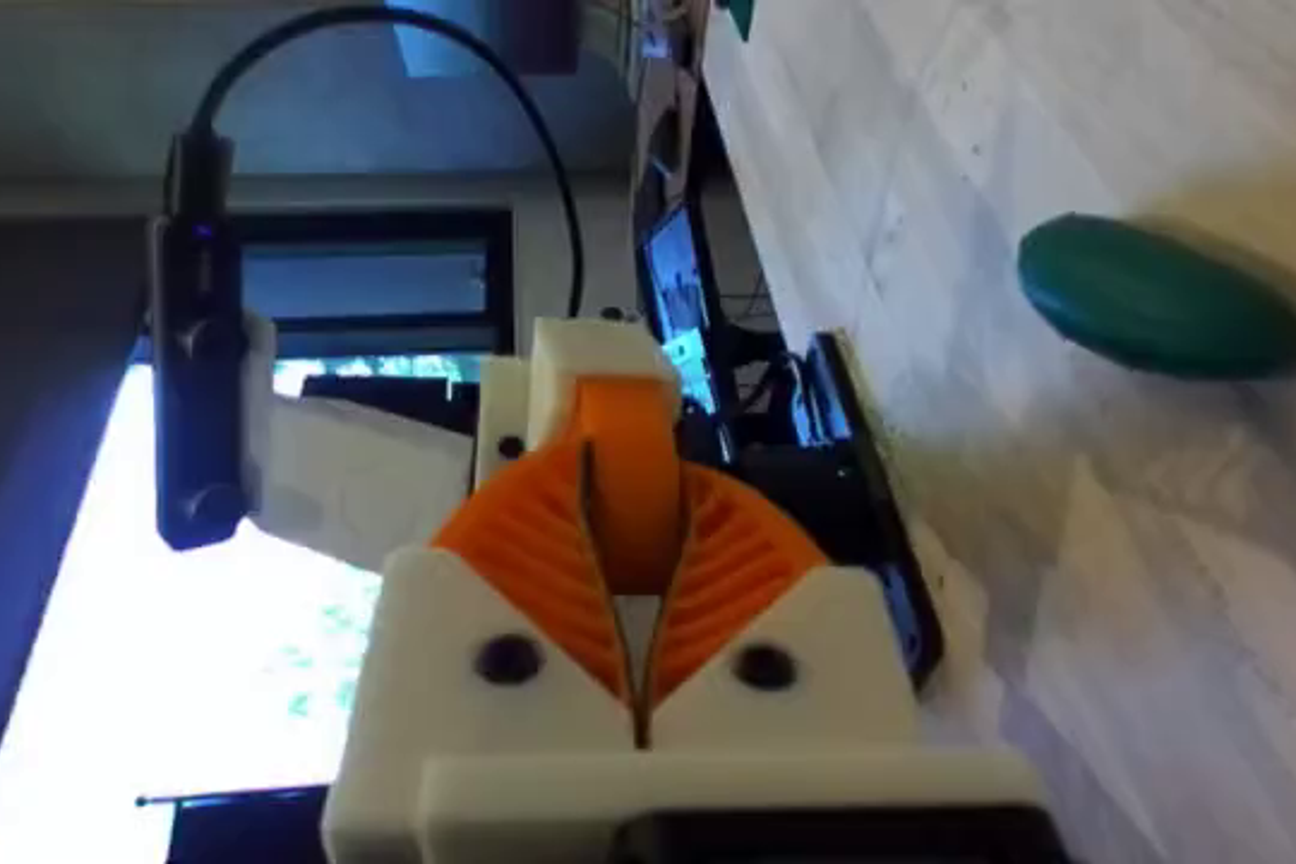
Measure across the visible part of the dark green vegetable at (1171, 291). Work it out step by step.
Real span ≈ 3.0 cm
Endpoints: (1137, 367), (1191, 247)
Span in the image = √((1191 - 1137)² + (367 - 247)²) = 132 px
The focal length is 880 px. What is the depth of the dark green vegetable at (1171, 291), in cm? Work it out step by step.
Depth = focal length × real span / span in the image = 880 × 3.0 / 132 = 20.0 cm
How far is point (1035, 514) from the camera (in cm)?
30.4
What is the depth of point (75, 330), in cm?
301.2
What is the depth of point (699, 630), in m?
0.149
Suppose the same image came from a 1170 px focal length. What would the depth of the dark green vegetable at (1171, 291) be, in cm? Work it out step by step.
Depth = focal length × real span / span in the image = 1170 × 3.0 / 132 = 26.6 cm
